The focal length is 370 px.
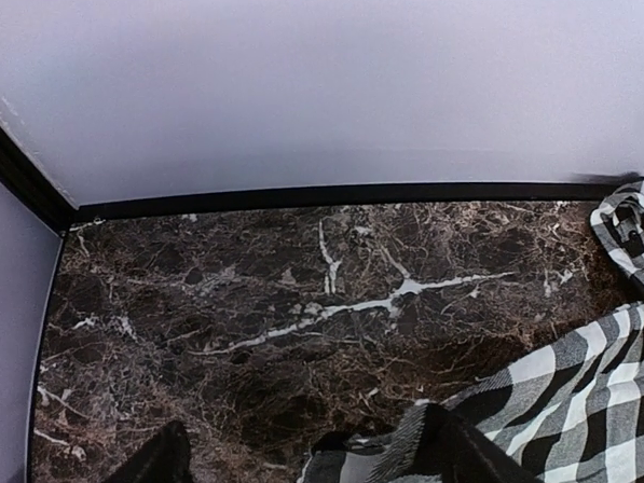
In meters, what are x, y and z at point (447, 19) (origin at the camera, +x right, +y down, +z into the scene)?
(0.086, -0.150, 0.211)

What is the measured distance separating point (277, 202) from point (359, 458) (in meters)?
0.239

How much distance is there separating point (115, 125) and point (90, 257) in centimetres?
14.2

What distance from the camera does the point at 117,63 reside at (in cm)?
22.6

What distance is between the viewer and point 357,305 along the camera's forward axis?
0.991ft

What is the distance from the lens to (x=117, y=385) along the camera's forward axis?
0.888 feet

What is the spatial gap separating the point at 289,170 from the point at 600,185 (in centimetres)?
36.9

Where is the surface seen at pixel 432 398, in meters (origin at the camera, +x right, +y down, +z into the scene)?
(0.087, 0.122, 0.264)

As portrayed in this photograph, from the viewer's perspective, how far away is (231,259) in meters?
0.326

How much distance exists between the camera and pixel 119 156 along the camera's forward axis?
0.317m

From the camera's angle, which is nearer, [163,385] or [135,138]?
[163,385]

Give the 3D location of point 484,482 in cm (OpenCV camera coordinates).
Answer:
(3.7, 5.3, 6.4)

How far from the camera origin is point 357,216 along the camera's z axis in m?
0.342

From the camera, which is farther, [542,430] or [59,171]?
[59,171]

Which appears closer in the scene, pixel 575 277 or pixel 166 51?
pixel 166 51

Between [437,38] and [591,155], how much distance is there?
0.782 feet

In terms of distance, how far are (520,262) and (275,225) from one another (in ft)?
0.766

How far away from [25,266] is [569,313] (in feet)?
1.862

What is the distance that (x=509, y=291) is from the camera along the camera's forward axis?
30.2cm

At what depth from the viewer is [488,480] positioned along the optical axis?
63mm

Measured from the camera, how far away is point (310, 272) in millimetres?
318
